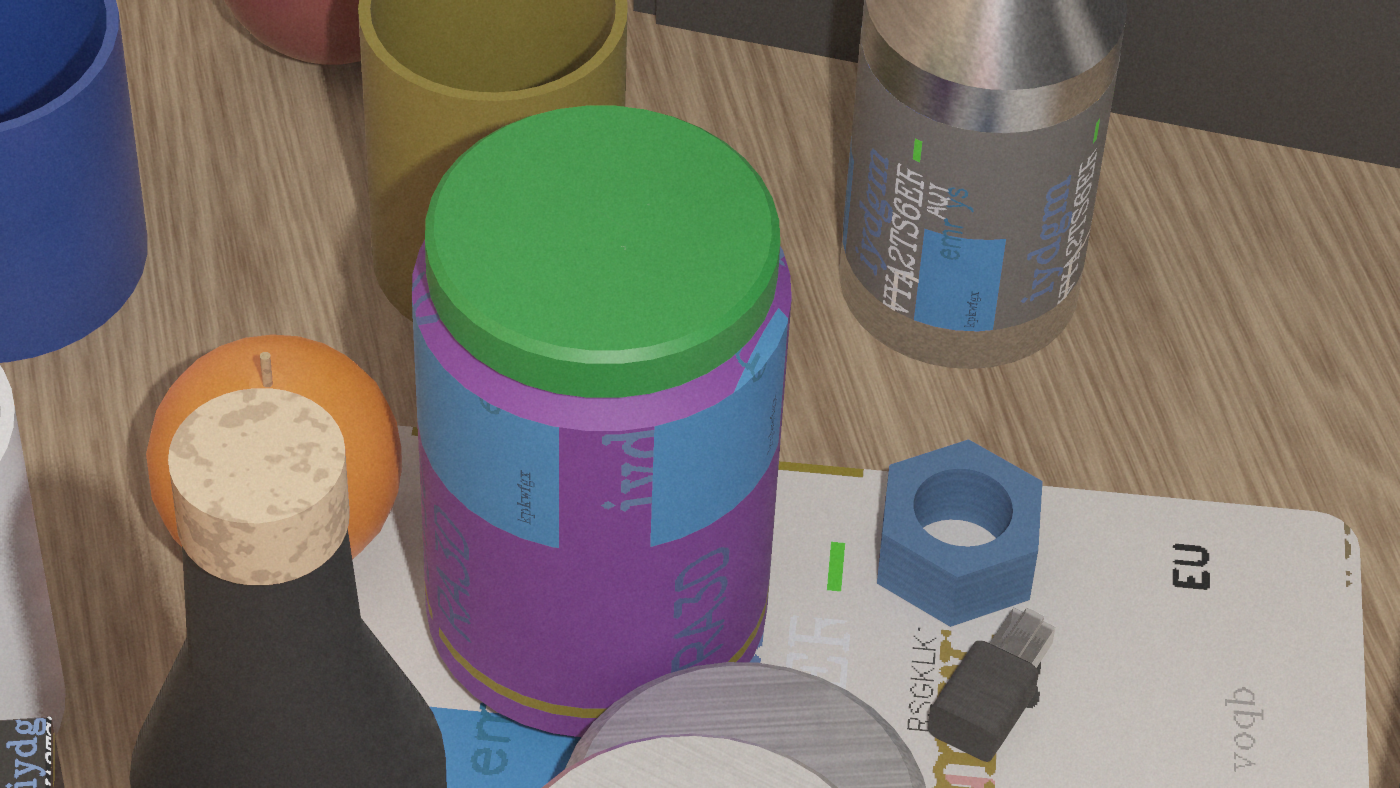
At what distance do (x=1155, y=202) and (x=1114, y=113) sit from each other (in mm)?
36

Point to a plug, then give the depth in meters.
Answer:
(992,686), 0.833 meters

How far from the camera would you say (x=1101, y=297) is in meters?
0.94

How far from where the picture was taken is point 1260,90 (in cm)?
96.2

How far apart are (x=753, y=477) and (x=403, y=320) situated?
170 millimetres

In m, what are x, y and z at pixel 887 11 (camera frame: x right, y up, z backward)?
(0.046, 0.094, -0.849)

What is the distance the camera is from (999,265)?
34.90 inches

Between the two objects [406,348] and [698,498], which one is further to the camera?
[406,348]

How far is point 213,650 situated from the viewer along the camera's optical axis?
61.2cm

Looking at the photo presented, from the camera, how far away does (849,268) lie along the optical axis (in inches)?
36.23

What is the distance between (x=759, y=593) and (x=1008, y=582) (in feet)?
0.22

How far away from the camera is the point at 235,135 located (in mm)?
964

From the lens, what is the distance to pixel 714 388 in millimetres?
747

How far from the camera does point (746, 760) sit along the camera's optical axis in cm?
67.7

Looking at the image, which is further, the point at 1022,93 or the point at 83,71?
the point at 83,71

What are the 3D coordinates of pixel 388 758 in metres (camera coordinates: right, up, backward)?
(-0.058, -0.067, -0.639)

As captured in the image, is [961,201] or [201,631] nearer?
[201,631]

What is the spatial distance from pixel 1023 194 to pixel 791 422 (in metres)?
0.09
